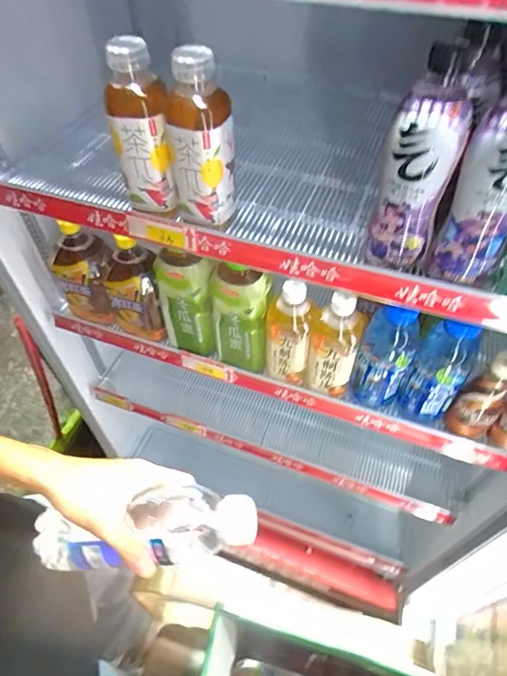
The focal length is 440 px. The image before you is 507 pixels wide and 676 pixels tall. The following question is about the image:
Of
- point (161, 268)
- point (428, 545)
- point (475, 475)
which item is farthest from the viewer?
point (428, 545)

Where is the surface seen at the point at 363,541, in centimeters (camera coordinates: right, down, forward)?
(28.8, 53.0, 114.3)

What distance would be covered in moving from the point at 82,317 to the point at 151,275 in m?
0.192

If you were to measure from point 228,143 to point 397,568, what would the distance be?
3.563ft

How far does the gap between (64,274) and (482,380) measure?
2.039 feet

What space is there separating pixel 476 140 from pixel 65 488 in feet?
1.508

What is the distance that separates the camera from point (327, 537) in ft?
3.752

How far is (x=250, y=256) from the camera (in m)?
0.495

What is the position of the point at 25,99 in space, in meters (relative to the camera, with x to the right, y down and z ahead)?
(-0.343, -0.359, 0.659)

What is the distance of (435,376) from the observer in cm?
55.2

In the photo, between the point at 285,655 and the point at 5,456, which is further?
the point at 285,655

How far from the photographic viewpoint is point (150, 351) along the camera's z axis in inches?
29.57

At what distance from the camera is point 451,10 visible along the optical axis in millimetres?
274

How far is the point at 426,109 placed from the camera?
344 mm

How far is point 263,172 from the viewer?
643 millimetres

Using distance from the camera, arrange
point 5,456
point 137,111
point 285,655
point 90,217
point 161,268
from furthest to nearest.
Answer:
point 285,655 > point 161,268 > point 90,217 > point 137,111 > point 5,456

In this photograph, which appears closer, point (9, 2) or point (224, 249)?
point (224, 249)

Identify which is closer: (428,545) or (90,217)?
(90,217)

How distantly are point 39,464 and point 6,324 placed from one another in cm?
197.8

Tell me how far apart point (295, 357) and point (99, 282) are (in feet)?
1.058

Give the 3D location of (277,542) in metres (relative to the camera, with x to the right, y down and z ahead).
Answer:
(0.067, 0.579, 1.238)

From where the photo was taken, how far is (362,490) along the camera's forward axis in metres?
0.847

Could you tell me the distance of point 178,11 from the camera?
2.588 ft
